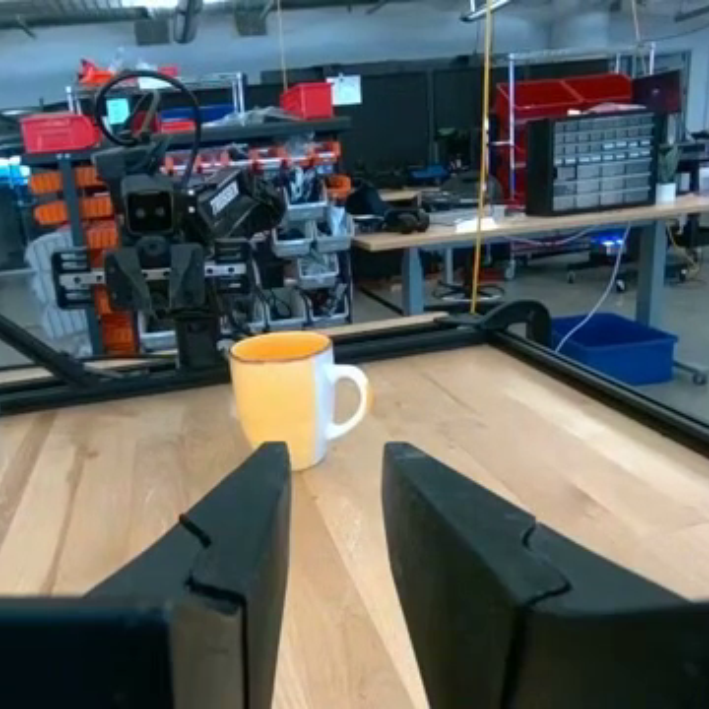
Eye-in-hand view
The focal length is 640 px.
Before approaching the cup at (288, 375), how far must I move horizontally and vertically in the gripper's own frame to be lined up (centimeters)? Right 0.1cm and down 13.0cm.
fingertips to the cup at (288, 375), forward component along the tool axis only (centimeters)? 36.4cm.
